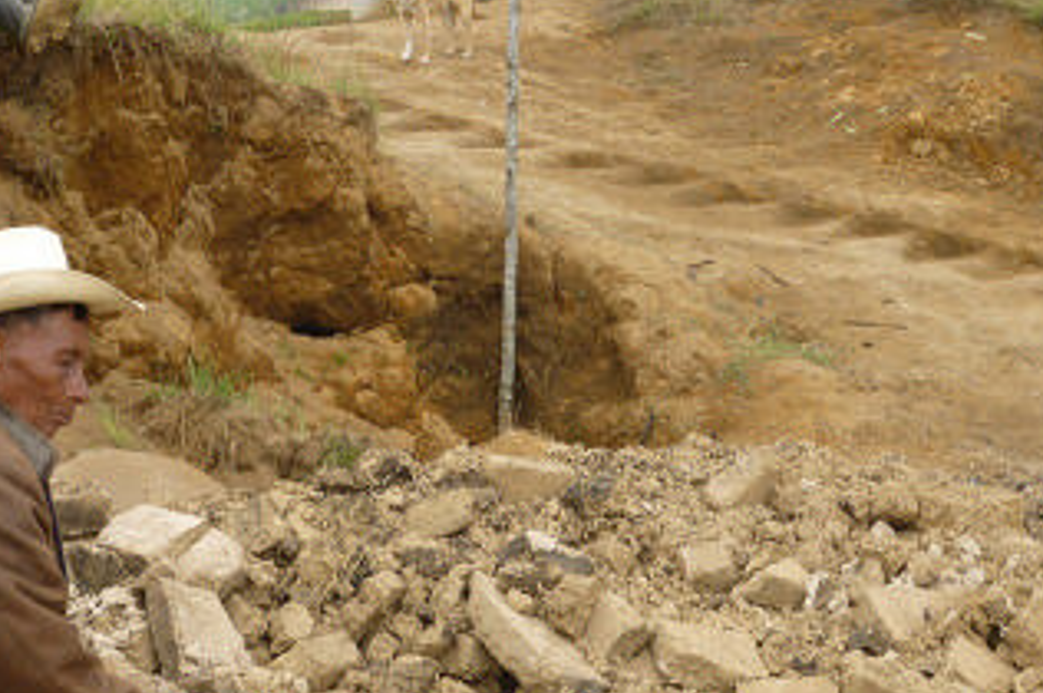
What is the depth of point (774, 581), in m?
5.07
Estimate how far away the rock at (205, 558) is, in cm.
498.4
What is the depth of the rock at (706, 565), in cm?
517.6
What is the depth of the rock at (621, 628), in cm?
478.1
